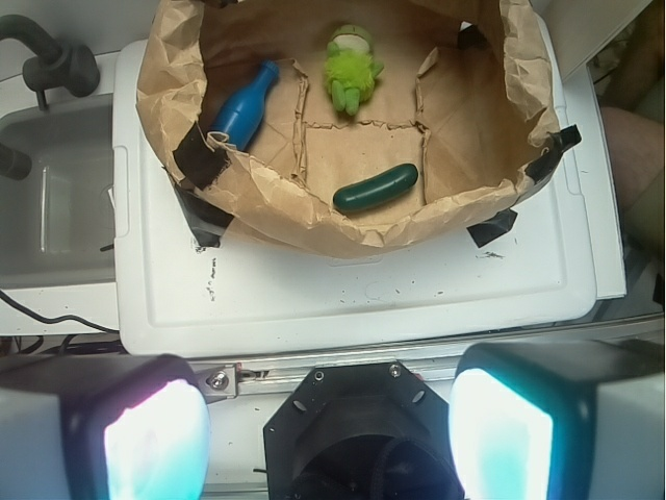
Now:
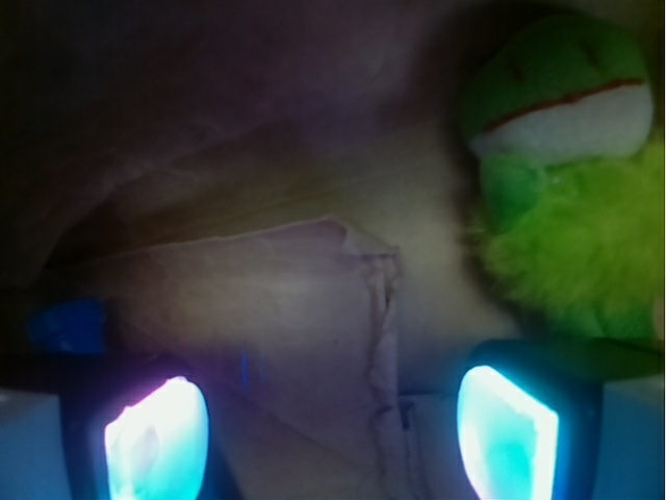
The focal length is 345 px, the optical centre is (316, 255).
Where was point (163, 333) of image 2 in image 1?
[218, 92]
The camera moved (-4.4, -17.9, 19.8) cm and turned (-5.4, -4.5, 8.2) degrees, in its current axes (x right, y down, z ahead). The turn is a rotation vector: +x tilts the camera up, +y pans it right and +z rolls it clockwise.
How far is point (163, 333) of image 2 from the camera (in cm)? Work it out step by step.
Match in image 1: (218, 92)
Lens distortion: small
With the camera's turn undone = (218, 92) rotated by (5.4, 4.5, -8.2) degrees = (218, 69)
Shift in y = 69 - 333 = -264 px
Pixels from centre = 69 - 255 = -186 px
Depth = (focal length × move down - pixels from centre × move ahead) / shift = (345 × (-17.9) - (-186) × 19.8) / (-264) = (-6175.5 - (-3682.8)) / (-264) = -2492.7 / (-264) = 9.4 cm
